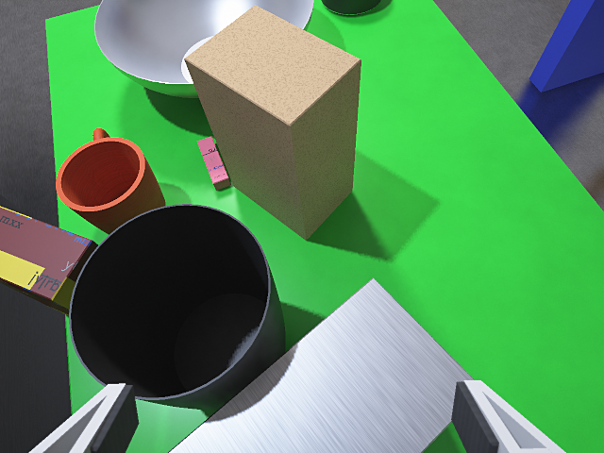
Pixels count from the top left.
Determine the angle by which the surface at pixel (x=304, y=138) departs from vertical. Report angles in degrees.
Around 0 deg.
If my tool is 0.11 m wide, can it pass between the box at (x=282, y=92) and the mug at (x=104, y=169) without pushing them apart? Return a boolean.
False
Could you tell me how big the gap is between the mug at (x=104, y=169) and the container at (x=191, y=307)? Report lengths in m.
Around 0.09 m.
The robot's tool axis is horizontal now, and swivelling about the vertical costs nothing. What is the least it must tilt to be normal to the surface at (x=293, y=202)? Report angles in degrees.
Around 0 deg.
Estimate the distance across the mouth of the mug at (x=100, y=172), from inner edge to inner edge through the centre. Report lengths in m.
Around 0.07 m.
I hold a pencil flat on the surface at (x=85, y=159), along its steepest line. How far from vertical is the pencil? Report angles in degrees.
Around 3 deg.
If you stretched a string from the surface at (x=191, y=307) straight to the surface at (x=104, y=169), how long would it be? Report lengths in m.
Around 0.17 m.
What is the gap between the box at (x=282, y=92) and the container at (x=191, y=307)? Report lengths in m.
Around 0.06 m.
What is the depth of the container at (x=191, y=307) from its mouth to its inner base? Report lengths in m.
Around 0.15 m.
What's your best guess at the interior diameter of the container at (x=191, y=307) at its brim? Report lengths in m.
Around 0.11 m.
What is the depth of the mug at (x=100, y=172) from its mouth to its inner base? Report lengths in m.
Around 0.07 m.
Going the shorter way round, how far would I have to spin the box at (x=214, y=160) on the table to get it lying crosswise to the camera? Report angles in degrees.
Around 67 deg.
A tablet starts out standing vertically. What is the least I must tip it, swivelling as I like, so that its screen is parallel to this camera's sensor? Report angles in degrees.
Around 62 deg.
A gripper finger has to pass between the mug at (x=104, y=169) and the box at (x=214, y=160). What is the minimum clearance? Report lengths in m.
Around 0.05 m.
